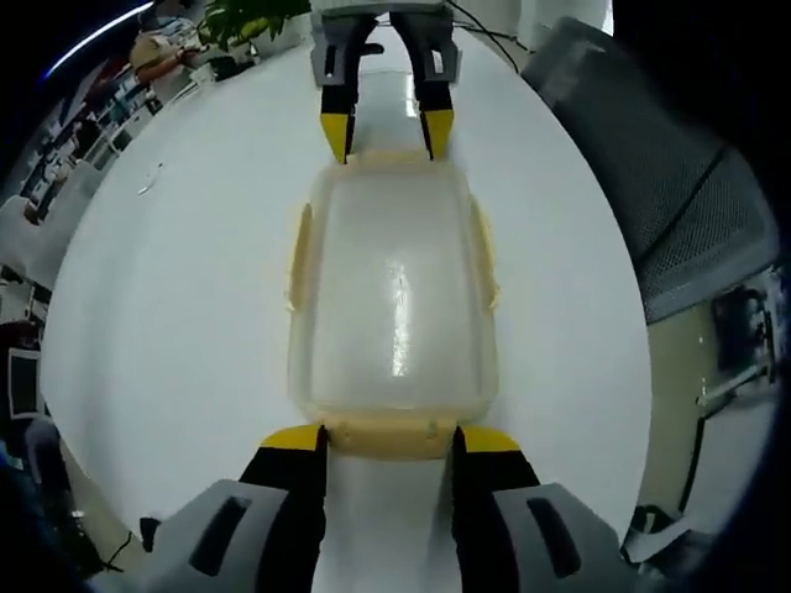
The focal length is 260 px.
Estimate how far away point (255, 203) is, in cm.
18.3
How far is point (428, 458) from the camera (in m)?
0.118
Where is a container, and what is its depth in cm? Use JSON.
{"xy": [393, 287], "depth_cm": 14.9}
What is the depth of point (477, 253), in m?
0.150
